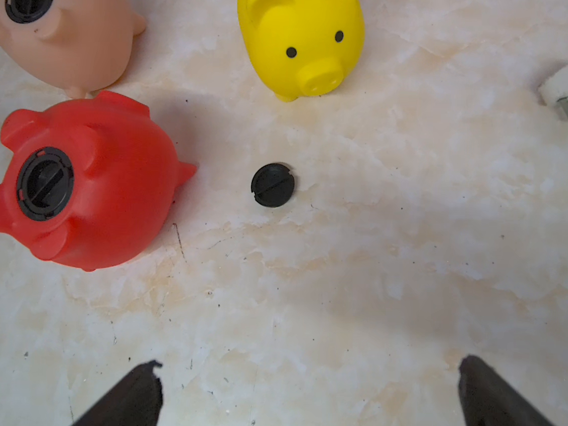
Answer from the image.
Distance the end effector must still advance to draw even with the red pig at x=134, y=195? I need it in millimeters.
136 millimeters along the approach axis.
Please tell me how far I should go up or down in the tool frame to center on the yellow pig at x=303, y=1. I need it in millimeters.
In the tool frame, the vertical correction needed to align with the yellow pig at x=303, y=1 is 91 millimeters up.
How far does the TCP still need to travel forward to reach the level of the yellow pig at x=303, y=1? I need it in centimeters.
Approx. 19.8 centimeters.
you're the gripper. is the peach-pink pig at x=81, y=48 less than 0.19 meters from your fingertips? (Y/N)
N
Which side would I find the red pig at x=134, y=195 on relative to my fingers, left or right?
Easy: left.
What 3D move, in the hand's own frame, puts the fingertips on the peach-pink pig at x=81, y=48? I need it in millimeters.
Go 193 millimeters to the left, 58 millimeters up and 240 millimeters forward.
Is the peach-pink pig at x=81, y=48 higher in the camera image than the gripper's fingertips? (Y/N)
Y.
